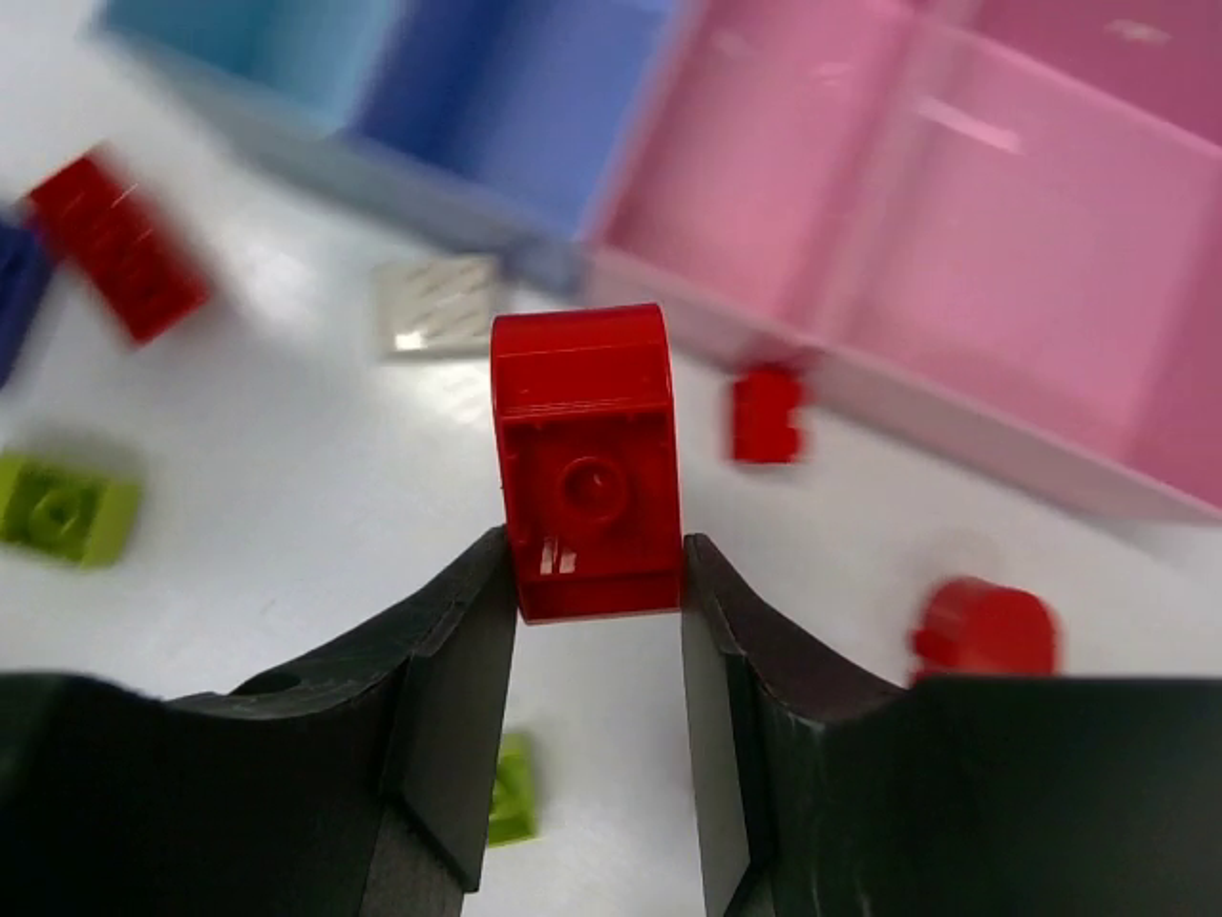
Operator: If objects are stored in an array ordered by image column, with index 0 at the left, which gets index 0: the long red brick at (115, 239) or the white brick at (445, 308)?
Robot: The long red brick.
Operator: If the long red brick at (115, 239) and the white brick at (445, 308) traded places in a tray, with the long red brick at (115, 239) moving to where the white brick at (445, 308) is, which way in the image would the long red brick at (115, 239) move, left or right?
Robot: Right.
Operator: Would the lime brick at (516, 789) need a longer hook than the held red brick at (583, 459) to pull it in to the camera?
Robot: Yes.
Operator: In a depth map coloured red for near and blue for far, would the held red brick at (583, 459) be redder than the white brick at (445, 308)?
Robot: Yes.
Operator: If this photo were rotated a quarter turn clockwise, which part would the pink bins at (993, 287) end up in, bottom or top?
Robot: Bottom.
